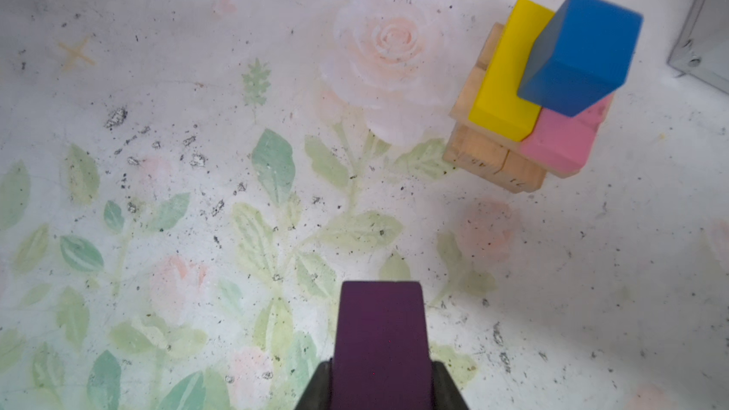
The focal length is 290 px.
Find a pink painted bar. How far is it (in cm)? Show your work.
Location: (557, 146)
Endpoints: (541, 109), (594, 140)
Span in pixels = √((594 - 541)² + (140 - 109)²) = 61 px
Real span ≈ 2.9 cm
Distance from the camera = focal length × real span / span in pixels = 290 × 2.9 / 61 = 13.8 cm
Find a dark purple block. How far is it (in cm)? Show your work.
Location: (381, 365)
Endpoints: (333, 353), (429, 355)
Span in pixels = √((429 - 333)² + (355 - 353)²) = 96 px
Real span ≈ 2.9 cm
Distance from the camera = focal length × real span / span in pixels = 290 × 2.9 / 96 = 8.8 cm
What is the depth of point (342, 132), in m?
0.215
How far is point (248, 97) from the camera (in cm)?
21.7
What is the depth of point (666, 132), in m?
0.216
